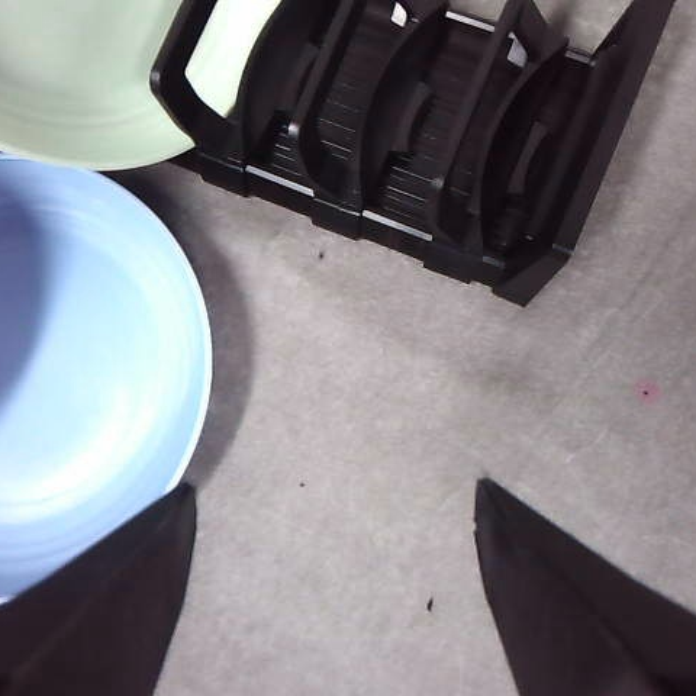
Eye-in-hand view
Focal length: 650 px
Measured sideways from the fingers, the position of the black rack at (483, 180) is 6.5 centimeters right.
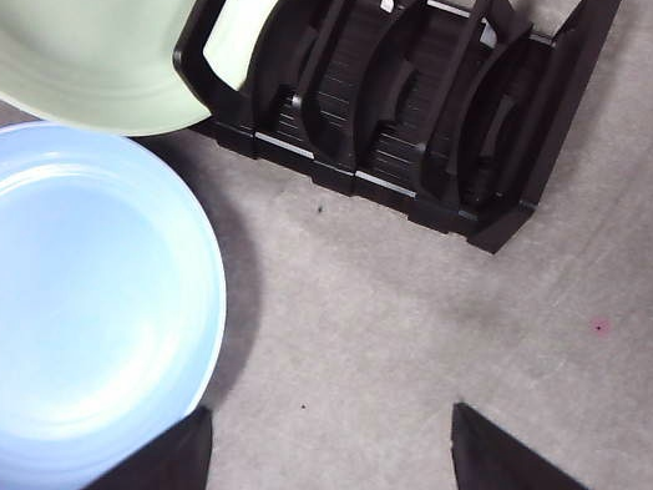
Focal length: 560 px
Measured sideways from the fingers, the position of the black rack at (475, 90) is 7.3 centimeters right.
